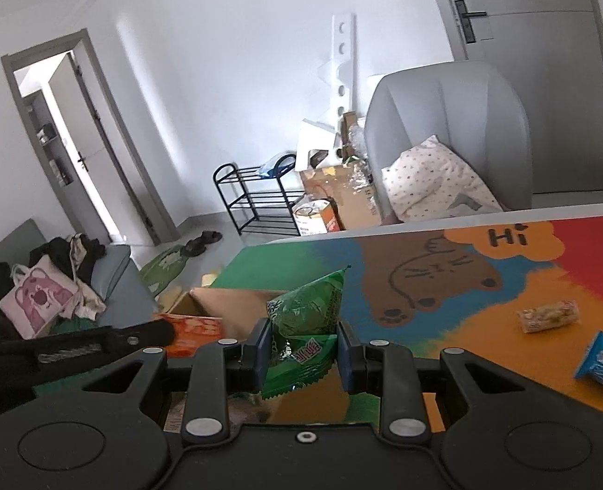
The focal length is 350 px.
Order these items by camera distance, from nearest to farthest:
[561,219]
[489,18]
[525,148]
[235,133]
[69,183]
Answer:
[561,219] → [525,148] → [489,18] → [235,133] → [69,183]

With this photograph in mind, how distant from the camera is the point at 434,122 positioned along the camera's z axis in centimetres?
90.1

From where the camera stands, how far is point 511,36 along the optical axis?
1245 mm

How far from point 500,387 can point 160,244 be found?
3155 mm

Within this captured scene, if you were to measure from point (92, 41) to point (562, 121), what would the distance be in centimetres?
336.9

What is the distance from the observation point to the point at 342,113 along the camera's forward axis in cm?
178.7

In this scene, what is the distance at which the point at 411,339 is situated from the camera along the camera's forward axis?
319 mm

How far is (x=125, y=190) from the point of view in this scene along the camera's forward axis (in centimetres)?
272.2

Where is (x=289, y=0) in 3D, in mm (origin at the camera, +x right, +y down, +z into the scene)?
(-73, -1369, 1601)

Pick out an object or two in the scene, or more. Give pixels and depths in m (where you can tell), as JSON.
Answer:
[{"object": "orange packet", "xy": [192, 332]}, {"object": "beige snack bar", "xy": [548, 316], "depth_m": 0.249}, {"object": "box", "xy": [222, 302], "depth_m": 0.317}, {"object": "green snack bag", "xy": [308, 314], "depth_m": 0.137}]

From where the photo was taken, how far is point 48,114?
286.4cm

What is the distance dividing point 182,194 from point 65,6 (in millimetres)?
2032

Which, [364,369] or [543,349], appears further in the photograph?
[543,349]

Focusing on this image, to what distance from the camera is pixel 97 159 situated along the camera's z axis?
267.0 centimetres

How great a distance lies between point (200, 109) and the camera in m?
2.280

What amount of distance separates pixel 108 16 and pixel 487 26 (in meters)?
2.733

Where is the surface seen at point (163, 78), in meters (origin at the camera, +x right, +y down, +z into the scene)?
(-1.033, -1.240, 2.245)

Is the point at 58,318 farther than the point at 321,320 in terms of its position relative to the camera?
Yes
